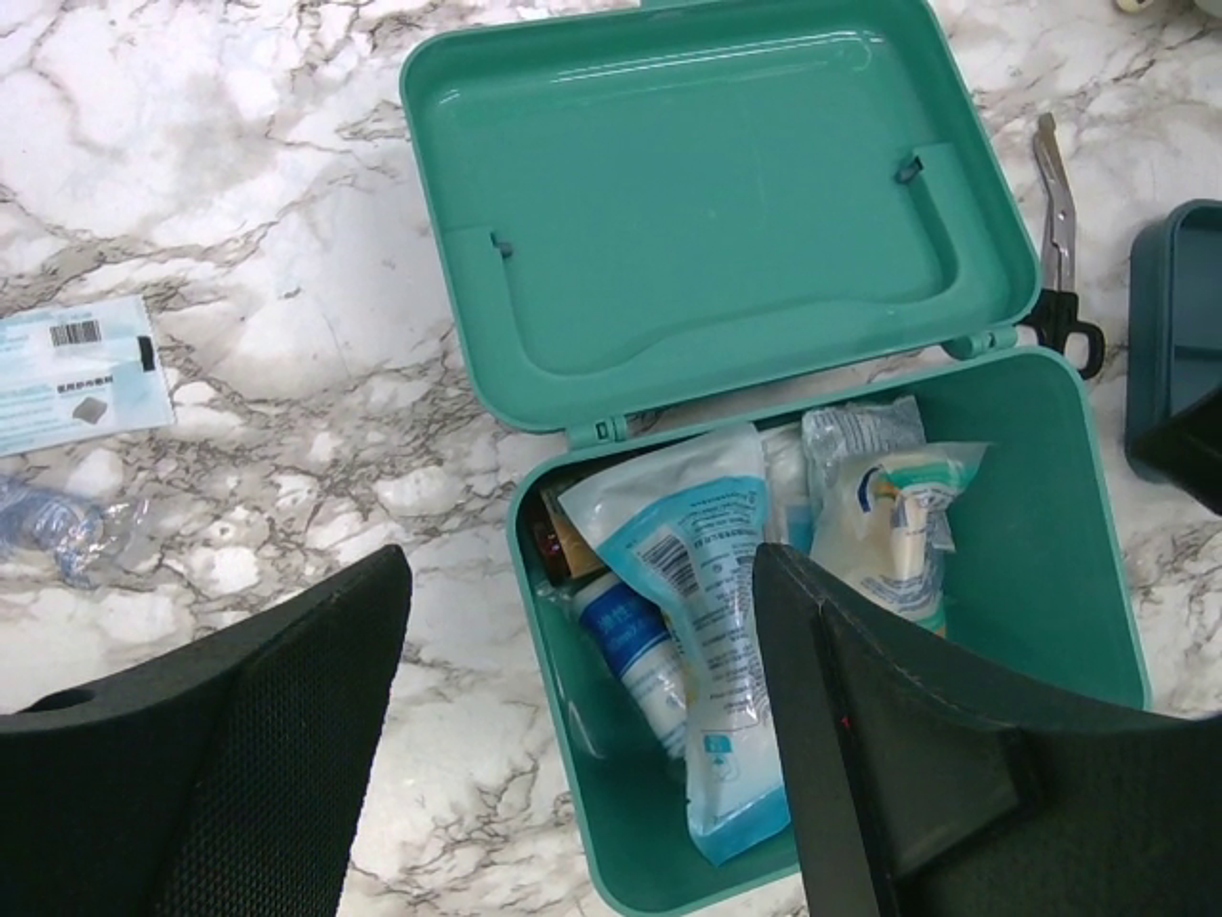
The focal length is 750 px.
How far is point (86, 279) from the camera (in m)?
0.33
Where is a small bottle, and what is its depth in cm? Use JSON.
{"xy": [632, 660], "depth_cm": 32.4}
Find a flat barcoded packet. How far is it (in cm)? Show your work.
Location: (77, 375)
Opposite edges: (62, 308), (87, 437)
Size in pixels = √((87 − 62)² + (437 − 308)²) = 131 px
True size ≈ 5.8 cm
Depth = focal length × true size ÷ size in pixels = 750 × 5.8 ÷ 131 = 33.2 cm
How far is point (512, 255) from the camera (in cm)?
27.9
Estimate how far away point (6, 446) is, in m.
0.32
